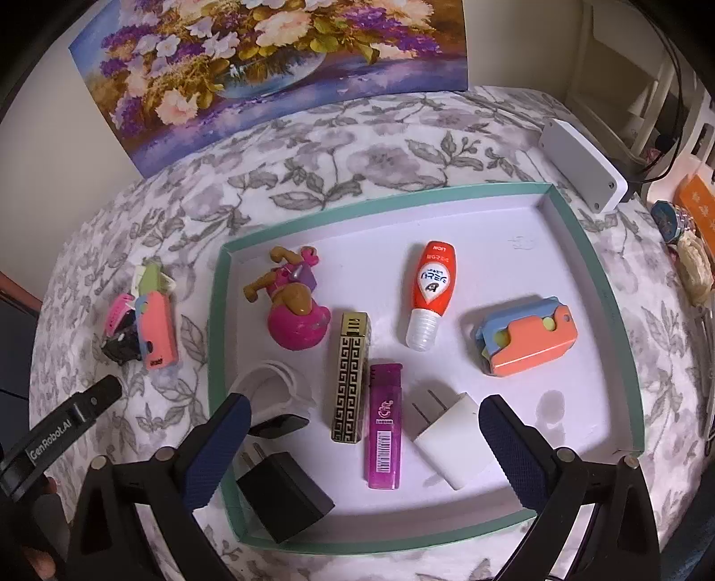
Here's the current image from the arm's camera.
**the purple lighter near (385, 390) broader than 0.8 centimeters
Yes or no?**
Yes.

